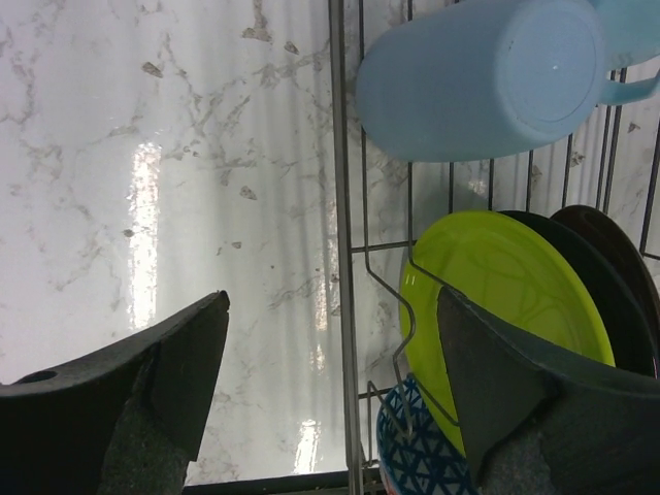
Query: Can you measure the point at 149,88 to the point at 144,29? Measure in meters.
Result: Around 0.030 m.
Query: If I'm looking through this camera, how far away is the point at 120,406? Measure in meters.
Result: I'd estimate 0.074 m.
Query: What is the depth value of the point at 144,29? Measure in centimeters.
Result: Somewhere near 21.7 cm.
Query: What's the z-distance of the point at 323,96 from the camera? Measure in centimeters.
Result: Close to 25.0 cm.
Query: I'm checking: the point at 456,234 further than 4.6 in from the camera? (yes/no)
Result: yes
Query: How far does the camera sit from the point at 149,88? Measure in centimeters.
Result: 22.4 cm.
